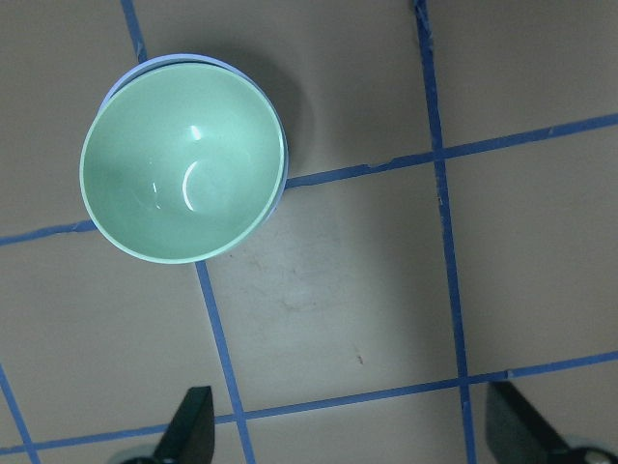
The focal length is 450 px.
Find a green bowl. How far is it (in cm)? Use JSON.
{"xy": [183, 164], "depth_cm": 40.1}
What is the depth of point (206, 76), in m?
0.346
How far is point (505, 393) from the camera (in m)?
0.133
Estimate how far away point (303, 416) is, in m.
0.482
